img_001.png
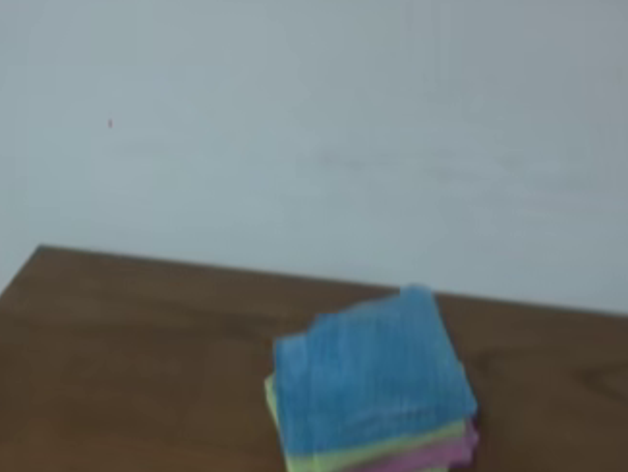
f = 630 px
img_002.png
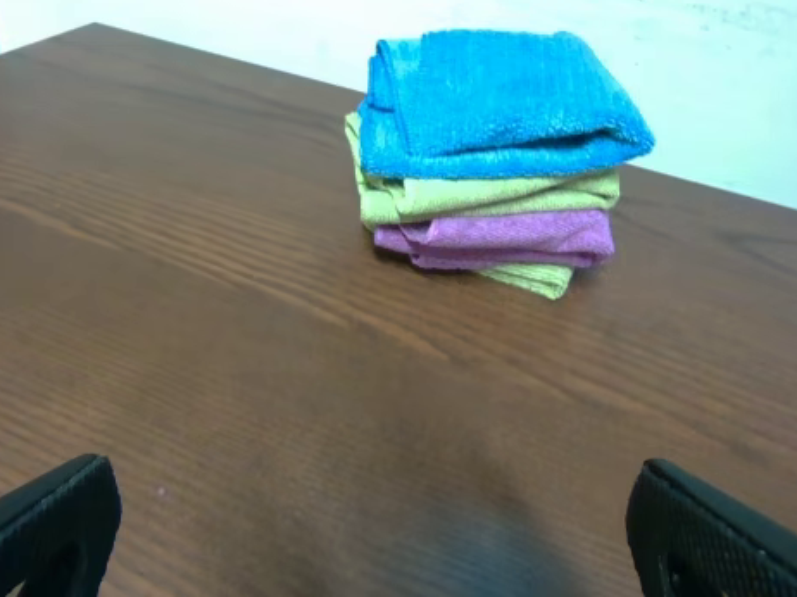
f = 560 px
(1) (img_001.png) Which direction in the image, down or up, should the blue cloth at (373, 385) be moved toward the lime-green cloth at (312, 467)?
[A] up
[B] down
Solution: B
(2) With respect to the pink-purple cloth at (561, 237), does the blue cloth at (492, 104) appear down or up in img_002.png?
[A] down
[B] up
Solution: B
